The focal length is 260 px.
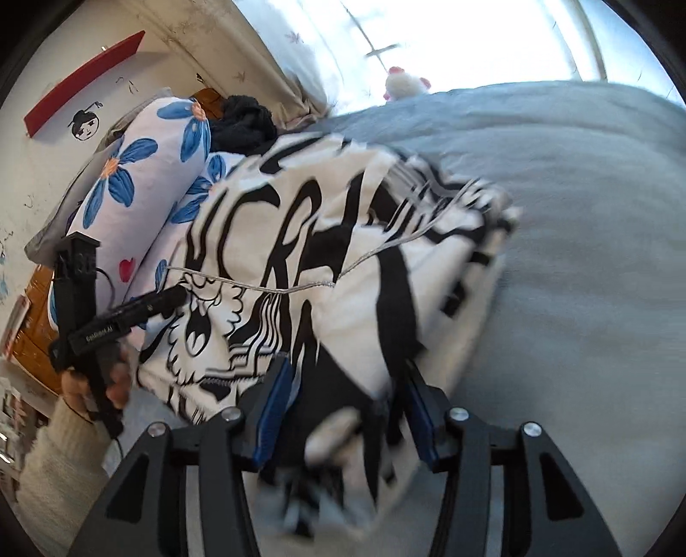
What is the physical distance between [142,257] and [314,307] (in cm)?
56.0

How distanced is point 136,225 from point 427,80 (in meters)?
0.99

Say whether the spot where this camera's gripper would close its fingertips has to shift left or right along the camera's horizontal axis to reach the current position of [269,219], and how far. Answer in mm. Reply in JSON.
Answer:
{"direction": "left", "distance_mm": 58}

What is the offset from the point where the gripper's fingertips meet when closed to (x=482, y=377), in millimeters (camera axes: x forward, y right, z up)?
(61, 116, -33)

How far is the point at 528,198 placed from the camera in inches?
9.70

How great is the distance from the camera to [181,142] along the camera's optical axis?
17.39 inches

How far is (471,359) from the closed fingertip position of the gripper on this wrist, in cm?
13.4

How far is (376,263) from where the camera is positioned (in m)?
0.12

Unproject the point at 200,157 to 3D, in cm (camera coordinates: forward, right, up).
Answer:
(52.4, -36.0, 34.7)

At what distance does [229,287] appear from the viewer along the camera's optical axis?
19.8cm

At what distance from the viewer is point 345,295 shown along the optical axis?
12.3 centimetres

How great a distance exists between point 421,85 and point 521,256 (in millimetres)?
829

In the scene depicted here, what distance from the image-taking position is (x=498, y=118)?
1.216ft

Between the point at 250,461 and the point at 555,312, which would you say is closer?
the point at 250,461

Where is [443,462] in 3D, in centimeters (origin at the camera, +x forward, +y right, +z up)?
(6.2, 3.0, -5.0)

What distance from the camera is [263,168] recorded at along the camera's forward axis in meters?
0.22

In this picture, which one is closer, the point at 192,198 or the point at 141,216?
the point at 141,216

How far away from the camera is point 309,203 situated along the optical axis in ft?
0.58

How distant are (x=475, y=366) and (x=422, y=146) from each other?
42.1cm

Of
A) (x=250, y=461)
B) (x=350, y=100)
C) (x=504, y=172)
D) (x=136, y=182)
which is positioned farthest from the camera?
(x=350, y=100)

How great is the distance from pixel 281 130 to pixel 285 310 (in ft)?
3.38

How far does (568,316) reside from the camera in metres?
0.17

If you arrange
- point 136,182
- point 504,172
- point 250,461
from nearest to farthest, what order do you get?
point 250,461, point 504,172, point 136,182

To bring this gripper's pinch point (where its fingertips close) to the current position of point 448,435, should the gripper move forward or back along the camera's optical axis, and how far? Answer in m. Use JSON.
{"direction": "back", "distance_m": 0.061}

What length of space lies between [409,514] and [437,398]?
14.9 cm

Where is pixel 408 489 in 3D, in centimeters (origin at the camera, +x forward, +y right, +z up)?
(15.9, 5.1, -15.2)

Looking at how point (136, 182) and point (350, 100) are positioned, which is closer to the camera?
point (136, 182)
